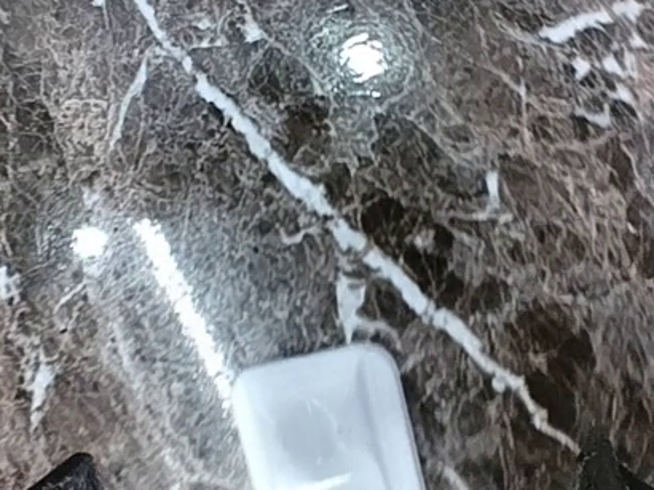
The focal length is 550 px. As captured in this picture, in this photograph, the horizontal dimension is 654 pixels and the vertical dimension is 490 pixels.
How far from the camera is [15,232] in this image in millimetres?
191

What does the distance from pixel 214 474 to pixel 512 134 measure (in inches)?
5.71

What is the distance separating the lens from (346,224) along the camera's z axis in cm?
16.5

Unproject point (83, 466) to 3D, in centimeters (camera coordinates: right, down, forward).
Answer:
(-4.6, 4.2, 9.1)

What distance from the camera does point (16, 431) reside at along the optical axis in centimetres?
18.7

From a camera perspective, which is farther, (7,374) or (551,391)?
(7,374)

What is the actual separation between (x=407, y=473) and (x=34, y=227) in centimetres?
15.8

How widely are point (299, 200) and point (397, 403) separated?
0.068 m

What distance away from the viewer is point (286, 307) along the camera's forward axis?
16.8cm

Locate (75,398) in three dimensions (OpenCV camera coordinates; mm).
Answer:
(-92, 57, 182)

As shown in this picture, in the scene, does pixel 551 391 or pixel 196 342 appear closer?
pixel 551 391

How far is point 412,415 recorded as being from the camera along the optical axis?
15.9cm

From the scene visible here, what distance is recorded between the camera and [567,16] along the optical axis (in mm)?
154

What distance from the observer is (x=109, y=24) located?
18.8 cm

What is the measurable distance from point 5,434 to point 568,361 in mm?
211

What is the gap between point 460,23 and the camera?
0.161 metres

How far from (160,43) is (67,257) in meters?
0.085

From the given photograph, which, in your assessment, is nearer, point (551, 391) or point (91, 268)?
point (551, 391)

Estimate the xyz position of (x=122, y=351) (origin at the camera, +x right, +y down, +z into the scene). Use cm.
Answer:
(-7.1, 3.8, 17.9)

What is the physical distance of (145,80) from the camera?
0.599 feet
